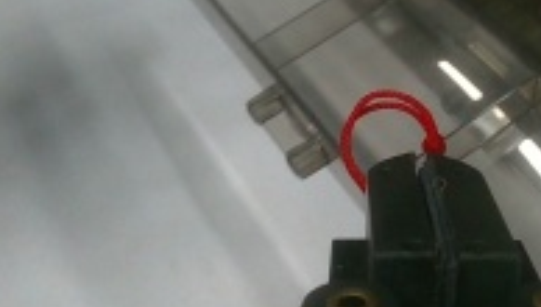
the camera and the point at x=188, y=288 less than 0.5 m apart? Yes or no?
Answer: yes
What's the depth of the point at x=408, y=54 in this frame (meters)? A rough figure will do.
Answer: 0.29
How far from the point at x=188, y=288 is the point at x=425, y=291 (meters)? A rough figure will do.
Answer: 0.19
how far away is the point at x=425, y=291 from the camera in this shot
Answer in meters. A rough figure will do.
Answer: 0.08
